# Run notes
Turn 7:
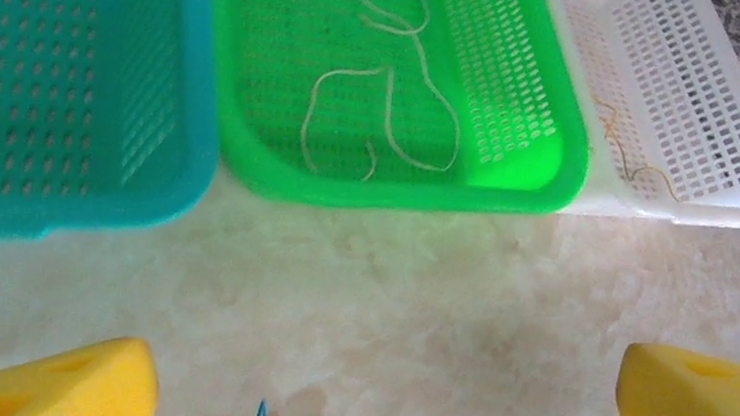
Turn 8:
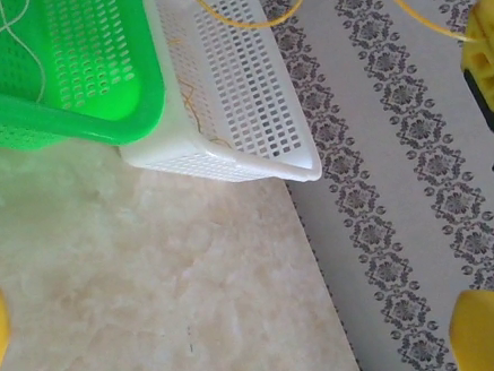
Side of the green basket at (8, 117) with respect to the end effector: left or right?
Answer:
left
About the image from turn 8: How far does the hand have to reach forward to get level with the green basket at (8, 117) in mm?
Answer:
131
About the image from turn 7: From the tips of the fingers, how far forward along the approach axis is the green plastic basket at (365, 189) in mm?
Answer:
171
